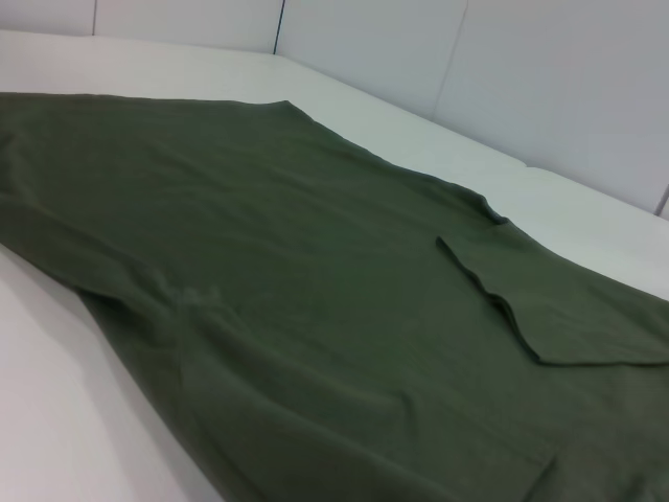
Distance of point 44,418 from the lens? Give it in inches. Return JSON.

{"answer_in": 10.8}

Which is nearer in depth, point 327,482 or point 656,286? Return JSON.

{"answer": "point 327,482"}

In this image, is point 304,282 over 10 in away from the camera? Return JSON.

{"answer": true}

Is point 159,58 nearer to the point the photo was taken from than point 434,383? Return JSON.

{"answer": false}

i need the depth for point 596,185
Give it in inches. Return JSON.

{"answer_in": 36.1}

